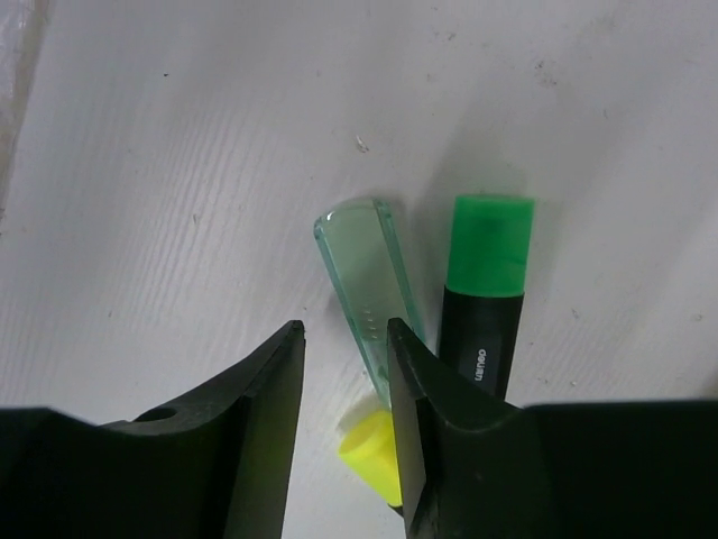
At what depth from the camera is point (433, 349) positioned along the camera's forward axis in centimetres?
17.1

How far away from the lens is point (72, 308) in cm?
17.2

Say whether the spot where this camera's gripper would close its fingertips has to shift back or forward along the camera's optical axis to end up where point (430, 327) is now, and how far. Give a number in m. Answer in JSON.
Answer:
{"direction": "forward", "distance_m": 0.019}

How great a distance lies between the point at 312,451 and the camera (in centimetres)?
18.6

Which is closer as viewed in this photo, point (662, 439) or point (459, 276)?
point (662, 439)

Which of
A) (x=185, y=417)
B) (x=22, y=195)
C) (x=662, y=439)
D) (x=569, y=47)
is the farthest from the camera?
(x=22, y=195)

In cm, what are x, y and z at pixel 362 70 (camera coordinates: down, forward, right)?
(-6.6, 14.4, 0.1)

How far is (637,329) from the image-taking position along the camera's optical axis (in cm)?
16.5

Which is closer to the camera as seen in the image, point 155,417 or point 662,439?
point 662,439

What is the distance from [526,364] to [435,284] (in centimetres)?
4.9

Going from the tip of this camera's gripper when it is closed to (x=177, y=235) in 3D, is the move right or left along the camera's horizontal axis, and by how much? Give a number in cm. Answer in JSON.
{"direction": "left", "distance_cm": 6.2}

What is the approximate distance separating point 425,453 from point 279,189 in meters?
0.11

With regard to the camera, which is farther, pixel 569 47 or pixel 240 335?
pixel 240 335

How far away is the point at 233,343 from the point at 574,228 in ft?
0.44

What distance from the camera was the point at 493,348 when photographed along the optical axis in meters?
0.15

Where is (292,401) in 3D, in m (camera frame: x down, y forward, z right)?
(0.036, 0.124, -0.019)

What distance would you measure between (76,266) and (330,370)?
10.4 centimetres

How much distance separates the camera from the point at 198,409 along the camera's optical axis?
77 mm

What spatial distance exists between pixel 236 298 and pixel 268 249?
0.91 inches

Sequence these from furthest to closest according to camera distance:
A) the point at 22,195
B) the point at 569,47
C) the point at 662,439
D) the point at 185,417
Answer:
the point at 22,195
the point at 569,47
the point at 185,417
the point at 662,439

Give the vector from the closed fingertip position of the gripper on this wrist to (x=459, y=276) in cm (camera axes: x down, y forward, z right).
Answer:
(-1.8, 0.0, 3.8)

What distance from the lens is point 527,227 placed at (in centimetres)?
14.5

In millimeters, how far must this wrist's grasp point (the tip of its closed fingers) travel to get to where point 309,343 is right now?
28

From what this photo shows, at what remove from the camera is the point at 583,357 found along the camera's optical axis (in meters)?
0.17

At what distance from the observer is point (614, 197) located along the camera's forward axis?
15.2cm

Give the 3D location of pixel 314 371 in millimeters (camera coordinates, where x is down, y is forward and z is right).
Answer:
(39, 175, -18)
